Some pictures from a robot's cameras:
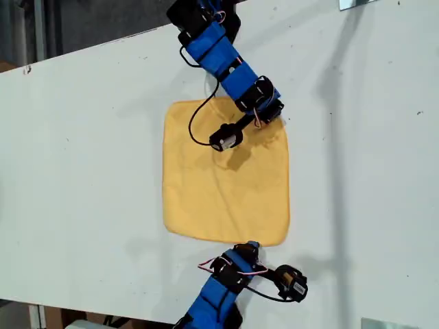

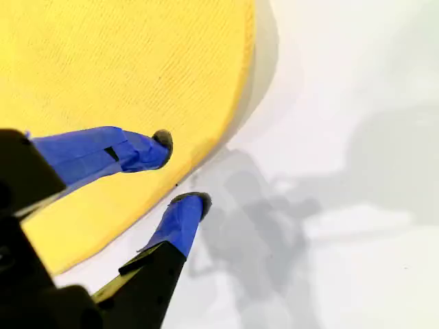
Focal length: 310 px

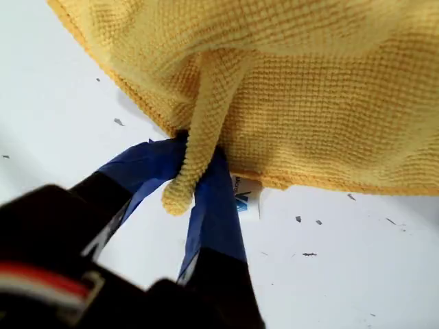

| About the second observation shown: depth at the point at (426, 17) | 13 cm. |
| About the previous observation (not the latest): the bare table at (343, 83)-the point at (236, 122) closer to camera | The bare table at (343, 83). |
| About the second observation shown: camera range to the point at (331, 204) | 16 cm. |
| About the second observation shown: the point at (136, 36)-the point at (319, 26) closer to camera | The point at (319, 26). |
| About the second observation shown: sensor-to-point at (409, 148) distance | 14 cm. |
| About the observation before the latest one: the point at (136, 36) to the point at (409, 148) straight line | 16 cm. |
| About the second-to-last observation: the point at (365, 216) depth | 15 cm. |
